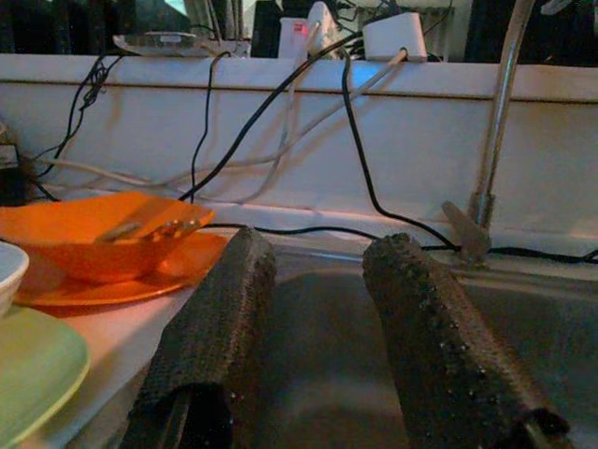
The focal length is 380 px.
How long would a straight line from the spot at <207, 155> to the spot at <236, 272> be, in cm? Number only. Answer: 47.1
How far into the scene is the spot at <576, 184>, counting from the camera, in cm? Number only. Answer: 45.8
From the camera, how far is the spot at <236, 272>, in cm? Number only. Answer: 7.7
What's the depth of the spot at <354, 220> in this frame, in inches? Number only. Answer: 20.2
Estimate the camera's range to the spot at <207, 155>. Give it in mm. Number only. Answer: 522
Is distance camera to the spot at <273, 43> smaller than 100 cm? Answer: yes
